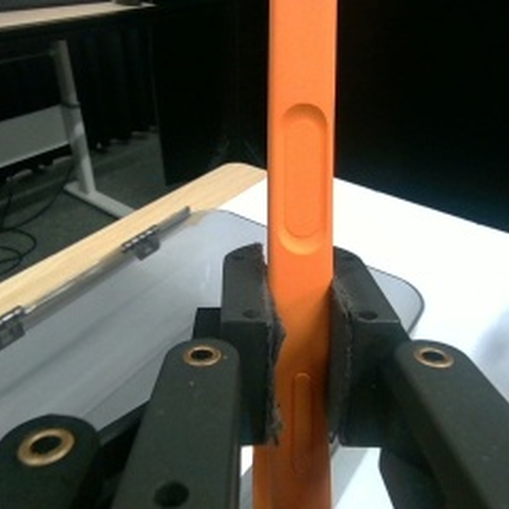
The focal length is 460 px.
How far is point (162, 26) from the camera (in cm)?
141.6
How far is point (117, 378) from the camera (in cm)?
33.2
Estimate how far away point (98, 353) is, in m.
0.315
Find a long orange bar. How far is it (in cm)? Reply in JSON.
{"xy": [289, 461], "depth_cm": 9.0}
